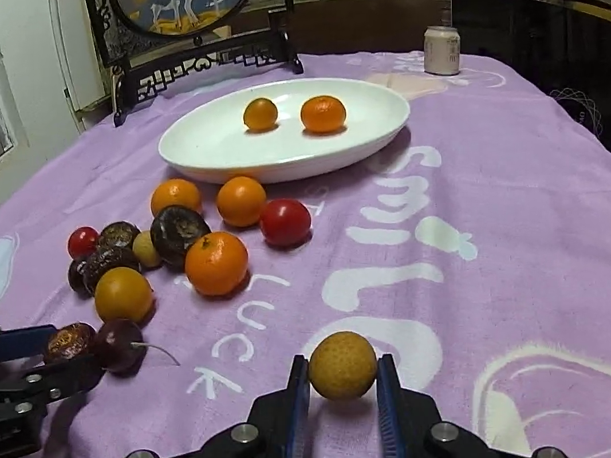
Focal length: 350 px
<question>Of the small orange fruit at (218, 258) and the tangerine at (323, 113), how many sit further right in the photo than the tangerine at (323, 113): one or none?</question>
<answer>none</answer>
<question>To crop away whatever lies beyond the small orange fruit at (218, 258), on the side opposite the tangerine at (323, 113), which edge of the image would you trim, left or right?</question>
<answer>left</answer>
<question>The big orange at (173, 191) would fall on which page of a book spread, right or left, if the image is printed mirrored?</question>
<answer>right</answer>
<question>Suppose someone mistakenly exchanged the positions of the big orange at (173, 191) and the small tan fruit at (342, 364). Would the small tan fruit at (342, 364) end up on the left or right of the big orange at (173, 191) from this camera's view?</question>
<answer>left</answer>
